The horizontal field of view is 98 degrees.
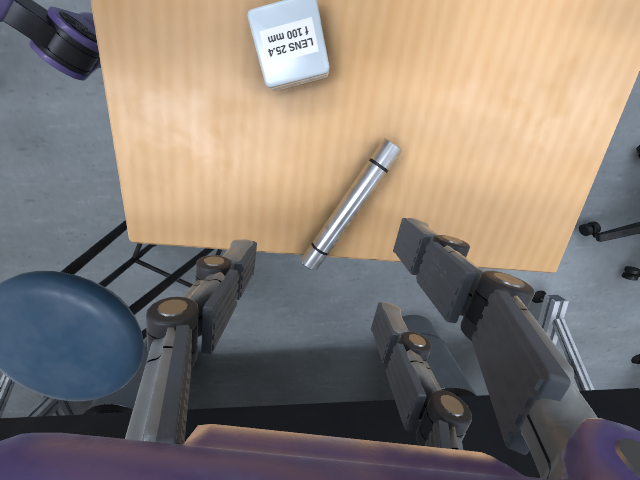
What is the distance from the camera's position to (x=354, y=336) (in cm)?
139.3

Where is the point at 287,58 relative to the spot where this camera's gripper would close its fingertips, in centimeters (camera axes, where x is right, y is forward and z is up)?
(-2.6, 6.7, 16.0)

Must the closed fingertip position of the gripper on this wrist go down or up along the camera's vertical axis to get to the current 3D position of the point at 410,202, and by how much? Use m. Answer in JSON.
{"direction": "up", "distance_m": 0.059}

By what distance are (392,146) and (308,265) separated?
0.134 meters

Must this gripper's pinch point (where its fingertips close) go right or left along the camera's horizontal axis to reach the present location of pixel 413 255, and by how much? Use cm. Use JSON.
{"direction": "right", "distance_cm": 4.3}

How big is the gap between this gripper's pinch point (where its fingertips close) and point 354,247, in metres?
0.150

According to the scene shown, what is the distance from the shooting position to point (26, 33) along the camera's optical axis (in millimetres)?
517

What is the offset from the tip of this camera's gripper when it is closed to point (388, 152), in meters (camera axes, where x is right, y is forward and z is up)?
(0.058, 0.095, 0.097)

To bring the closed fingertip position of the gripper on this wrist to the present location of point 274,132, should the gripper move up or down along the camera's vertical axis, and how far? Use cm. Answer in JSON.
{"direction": "up", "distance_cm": 11.9}

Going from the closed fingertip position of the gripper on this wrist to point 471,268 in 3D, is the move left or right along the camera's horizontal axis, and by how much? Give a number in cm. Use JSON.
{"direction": "right", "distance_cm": 5.2}

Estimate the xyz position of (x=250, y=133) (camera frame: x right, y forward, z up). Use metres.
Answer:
(-0.063, 0.252, 0.096)

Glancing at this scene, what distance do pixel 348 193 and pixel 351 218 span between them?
0.077 feet

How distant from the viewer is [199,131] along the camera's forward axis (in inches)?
9.87

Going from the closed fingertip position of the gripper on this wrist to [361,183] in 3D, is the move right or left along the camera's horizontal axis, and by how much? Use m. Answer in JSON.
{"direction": "right", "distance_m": 0.036}

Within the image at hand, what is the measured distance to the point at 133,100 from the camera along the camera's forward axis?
242mm

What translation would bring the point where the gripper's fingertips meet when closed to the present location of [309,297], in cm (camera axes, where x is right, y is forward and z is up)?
(-5.0, 116.7, -24.8)

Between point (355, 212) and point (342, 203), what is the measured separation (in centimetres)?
1.5

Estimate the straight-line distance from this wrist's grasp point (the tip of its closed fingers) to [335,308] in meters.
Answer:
1.230

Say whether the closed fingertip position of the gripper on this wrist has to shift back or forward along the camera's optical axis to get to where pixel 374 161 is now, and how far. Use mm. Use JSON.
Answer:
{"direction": "forward", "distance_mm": 99}

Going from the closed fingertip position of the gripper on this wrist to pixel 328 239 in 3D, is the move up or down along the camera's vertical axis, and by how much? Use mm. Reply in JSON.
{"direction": "up", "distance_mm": 22}
